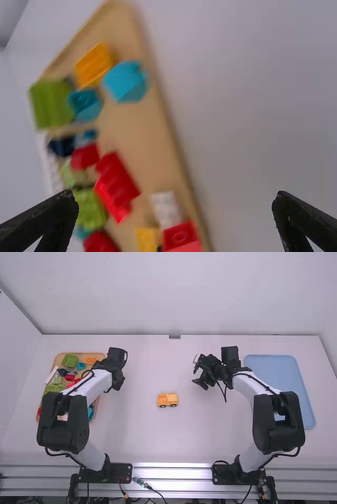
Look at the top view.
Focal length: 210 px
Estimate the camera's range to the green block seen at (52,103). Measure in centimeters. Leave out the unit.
25.4
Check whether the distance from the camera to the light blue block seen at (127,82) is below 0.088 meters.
no
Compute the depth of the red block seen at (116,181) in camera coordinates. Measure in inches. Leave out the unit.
9.7
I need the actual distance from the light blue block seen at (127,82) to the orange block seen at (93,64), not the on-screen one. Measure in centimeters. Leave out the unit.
5.8
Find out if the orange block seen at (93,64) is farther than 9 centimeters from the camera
yes
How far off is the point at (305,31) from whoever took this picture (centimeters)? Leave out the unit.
12.9
